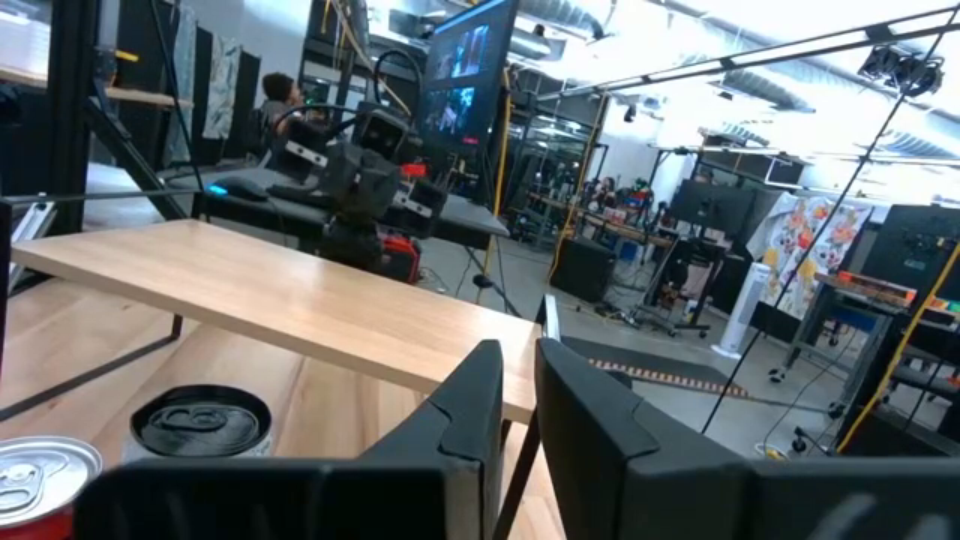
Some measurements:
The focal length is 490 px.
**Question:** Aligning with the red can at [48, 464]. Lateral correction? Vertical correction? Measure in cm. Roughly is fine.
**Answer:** left 18 centimetres, down 9 centimetres

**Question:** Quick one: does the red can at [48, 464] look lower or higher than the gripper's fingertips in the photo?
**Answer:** lower

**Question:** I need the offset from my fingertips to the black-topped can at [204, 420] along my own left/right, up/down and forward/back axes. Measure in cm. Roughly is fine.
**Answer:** left 13 centimetres, down 8 centimetres, forward 7 centimetres

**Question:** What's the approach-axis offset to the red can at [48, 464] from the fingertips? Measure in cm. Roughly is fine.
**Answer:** 6 centimetres

